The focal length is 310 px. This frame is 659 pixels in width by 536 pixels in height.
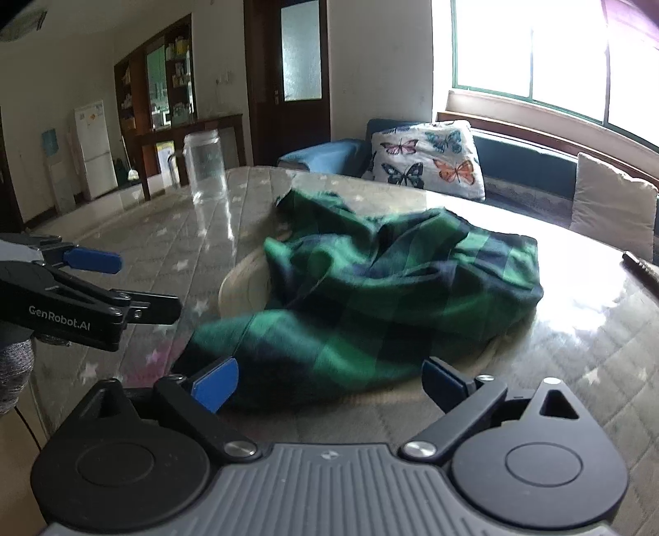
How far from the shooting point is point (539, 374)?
212 mm

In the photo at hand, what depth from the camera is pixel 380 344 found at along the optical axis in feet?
0.80

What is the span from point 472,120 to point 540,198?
825mm

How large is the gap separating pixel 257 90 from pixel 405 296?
2.90m

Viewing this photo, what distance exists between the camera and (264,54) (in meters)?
2.22

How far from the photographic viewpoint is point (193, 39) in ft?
7.33

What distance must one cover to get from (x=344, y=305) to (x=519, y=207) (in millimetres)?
1682

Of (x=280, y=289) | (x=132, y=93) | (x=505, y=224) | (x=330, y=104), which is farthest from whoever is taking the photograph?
(x=132, y=93)

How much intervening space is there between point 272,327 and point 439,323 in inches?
5.28

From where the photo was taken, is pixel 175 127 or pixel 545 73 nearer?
pixel 545 73

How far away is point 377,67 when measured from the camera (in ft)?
5.60

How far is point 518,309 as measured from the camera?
24.7 cm

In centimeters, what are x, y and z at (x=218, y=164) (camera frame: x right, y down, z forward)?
(-22.6, -25.1, 56.5)

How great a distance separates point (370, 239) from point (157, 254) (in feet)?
1.02

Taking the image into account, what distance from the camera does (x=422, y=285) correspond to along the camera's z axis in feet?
0.79

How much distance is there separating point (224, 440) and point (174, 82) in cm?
420.7

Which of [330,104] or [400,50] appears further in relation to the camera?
[330,104]

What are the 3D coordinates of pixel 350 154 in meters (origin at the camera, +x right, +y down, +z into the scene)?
(0.132, -0.816, 1.771)

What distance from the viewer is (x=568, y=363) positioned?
215 mm

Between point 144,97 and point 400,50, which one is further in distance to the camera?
point 144,97

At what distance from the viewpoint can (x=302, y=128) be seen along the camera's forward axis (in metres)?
2.46

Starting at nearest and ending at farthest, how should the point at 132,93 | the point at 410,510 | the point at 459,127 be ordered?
1. the point at 410,510
2. the point at 459,127
3. the point at 132,93

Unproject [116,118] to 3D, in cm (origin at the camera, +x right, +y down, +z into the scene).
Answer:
(-348.1, -275.6, 356.3)
